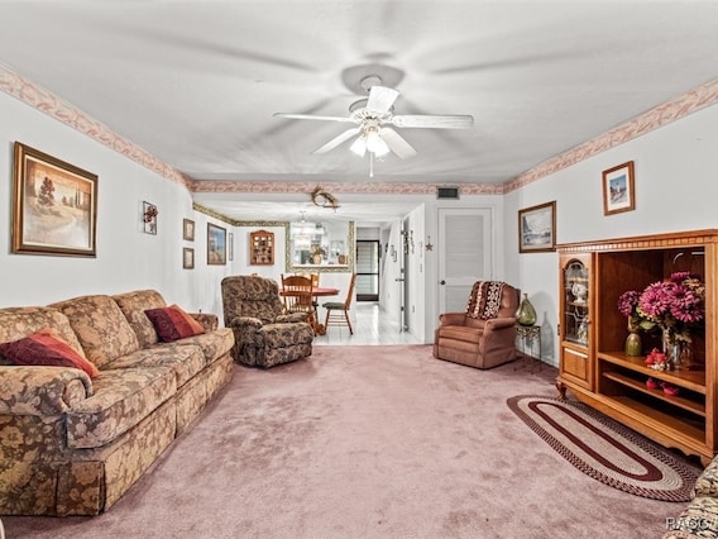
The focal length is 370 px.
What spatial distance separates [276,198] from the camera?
17.6 feet

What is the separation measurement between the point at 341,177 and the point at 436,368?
280 cm

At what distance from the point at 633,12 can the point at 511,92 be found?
891mm

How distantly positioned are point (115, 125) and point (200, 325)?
1959 millimetres

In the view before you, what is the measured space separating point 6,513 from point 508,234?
5.53 m

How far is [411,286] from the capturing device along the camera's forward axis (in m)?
6.44

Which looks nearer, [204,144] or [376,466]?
[376,466]

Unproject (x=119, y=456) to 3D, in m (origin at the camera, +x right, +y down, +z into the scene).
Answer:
(-1.20, 0.93, 1.84)

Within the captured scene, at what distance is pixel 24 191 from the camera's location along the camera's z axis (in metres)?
2.41

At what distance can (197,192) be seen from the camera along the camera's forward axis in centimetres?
528

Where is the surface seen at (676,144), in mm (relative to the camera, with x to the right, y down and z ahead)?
(2362, -926, 2782)

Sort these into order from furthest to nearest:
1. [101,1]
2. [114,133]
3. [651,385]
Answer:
[114,133] → [651,385] → [101,1]

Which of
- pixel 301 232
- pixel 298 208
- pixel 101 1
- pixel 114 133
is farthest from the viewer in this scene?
pixel 301 232

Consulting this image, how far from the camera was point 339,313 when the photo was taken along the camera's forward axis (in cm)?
807

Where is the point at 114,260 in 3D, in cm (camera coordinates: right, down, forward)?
(-229, -9, 345)

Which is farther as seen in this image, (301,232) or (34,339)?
(301,232)

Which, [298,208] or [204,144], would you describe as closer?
[204,144]

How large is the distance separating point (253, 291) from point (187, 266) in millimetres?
1144

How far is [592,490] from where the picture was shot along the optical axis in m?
1.94

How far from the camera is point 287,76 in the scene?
2403 millimetres

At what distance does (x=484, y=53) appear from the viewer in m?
2.14

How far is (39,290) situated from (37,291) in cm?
2

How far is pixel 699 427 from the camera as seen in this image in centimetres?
229
